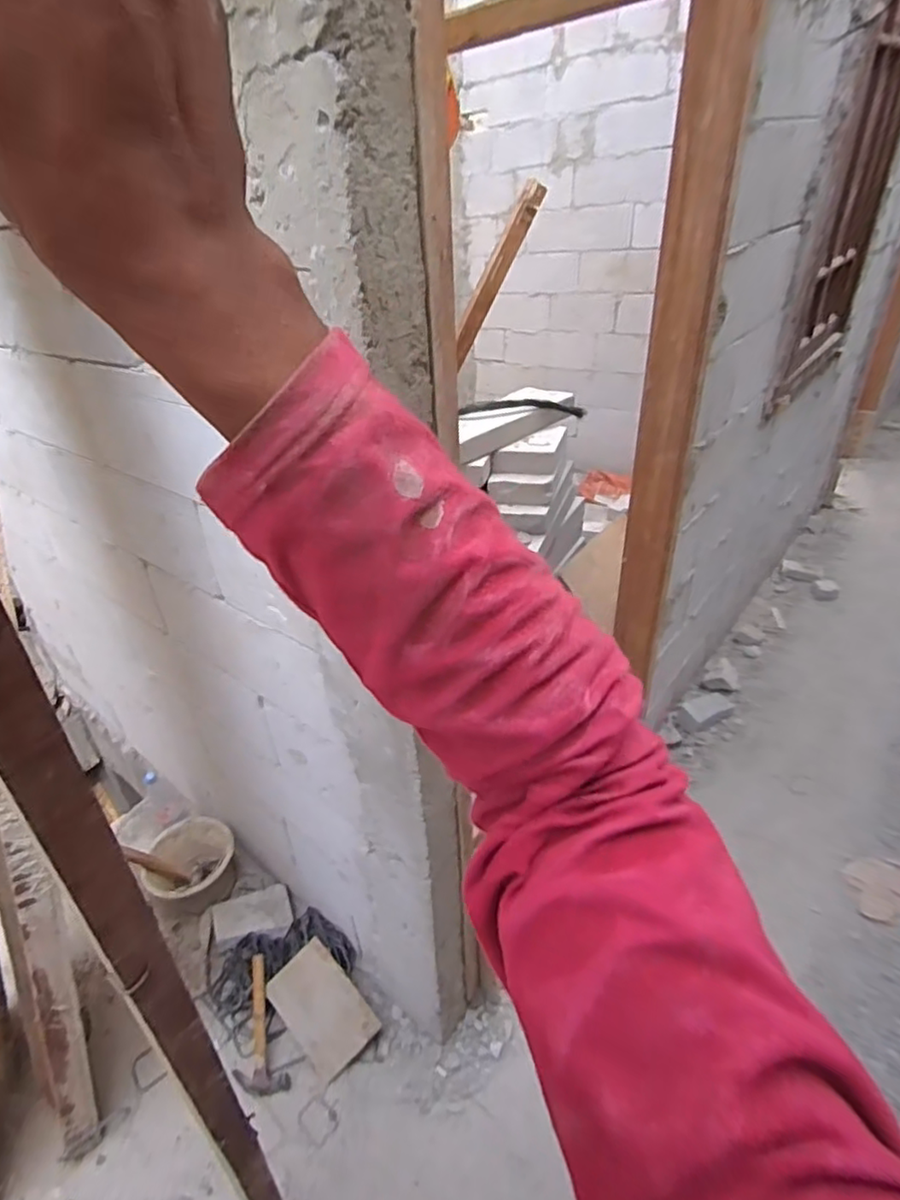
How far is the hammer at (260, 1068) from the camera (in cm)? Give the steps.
Edge pixels: (253, 955), (281, 1091)
Physical size across the line of sight ≈ 32.1 cm
Size in pixels = √((281 − 253)² + (1091 − 955)²) = 139 px
Focal length ≈ 620 px
Depth = focal length × physical size ÷ size in pixels = 620 × 32.1 ÷ 139 = 143.2 cm
